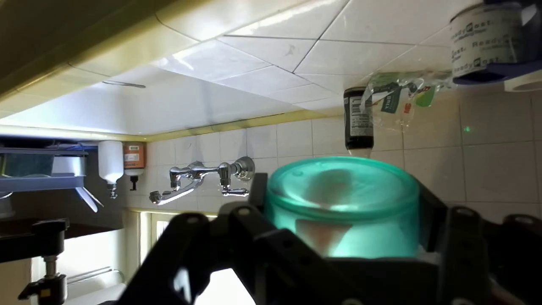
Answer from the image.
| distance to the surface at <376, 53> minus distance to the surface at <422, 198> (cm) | 21 |
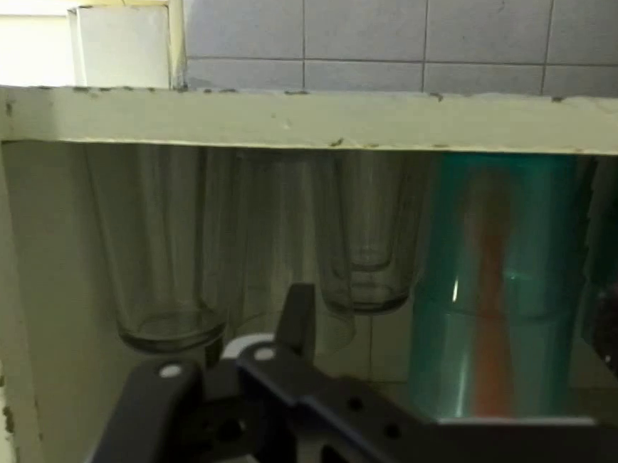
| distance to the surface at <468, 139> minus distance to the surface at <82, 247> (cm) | -10 |
